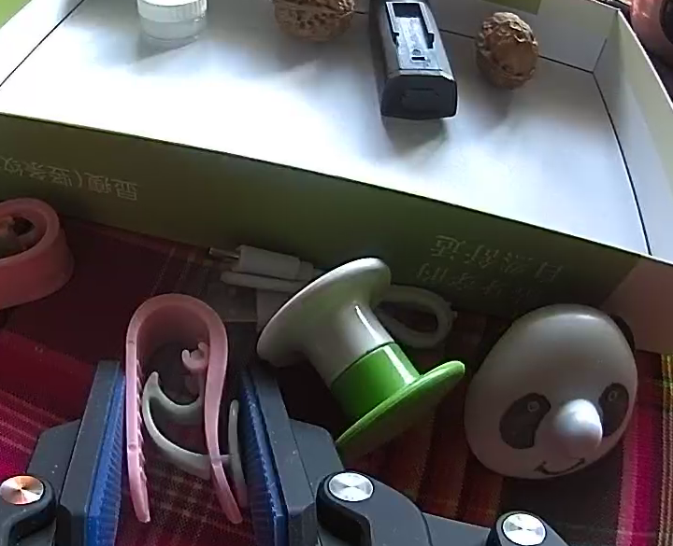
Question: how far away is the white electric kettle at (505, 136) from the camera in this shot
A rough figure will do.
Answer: I can't see the white electric kettle here.

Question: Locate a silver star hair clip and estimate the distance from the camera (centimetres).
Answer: There isn't a silver star hair clip in this view.

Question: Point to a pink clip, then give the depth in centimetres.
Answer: (178, 403), 12 cm

